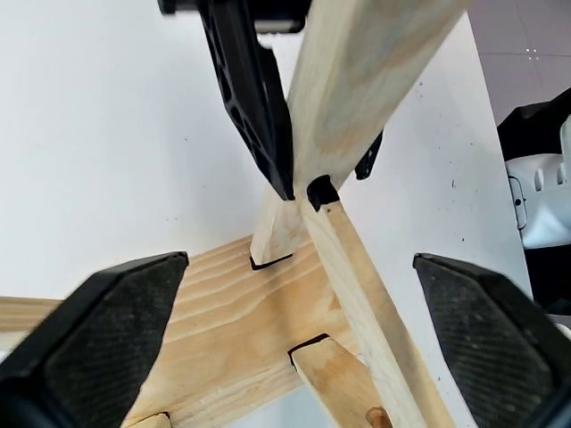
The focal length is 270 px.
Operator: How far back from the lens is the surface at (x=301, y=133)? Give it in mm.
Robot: From where the picture was taken, the surface at (x=301, y=133) is about 104 millimeters away.
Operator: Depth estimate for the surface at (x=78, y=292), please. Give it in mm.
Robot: In this image, the depth of the surface at (x=78, y=292) is roughly 60 millimeters.
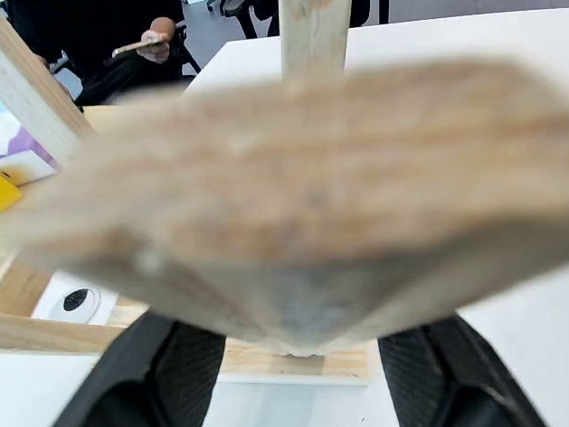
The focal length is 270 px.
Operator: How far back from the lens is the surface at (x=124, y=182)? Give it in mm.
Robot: From where the picture was taken, the surface at (x=124, y=182) is about 50 millimeters away.
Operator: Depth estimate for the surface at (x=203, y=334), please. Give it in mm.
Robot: In this image, the depth of the surface at (x=203, y=334) is roughly 69 millimeters.
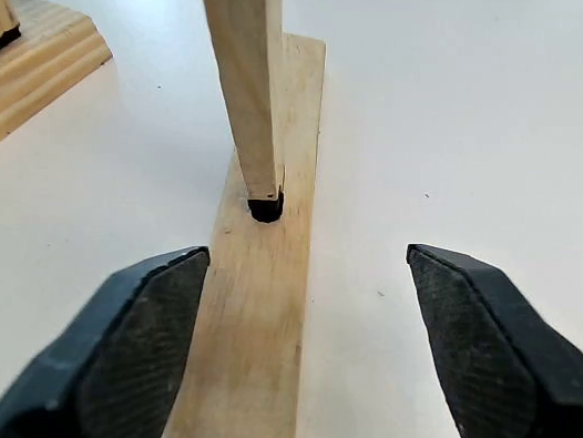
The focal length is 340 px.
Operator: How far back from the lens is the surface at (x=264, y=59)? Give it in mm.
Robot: From where the picture was taken, the surface at (x=264, y=59) is about 72 millimeters away.
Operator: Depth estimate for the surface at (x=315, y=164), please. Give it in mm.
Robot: In this image, the depth of the surface at (x=315, y=164) is roughly 141 millimeters.
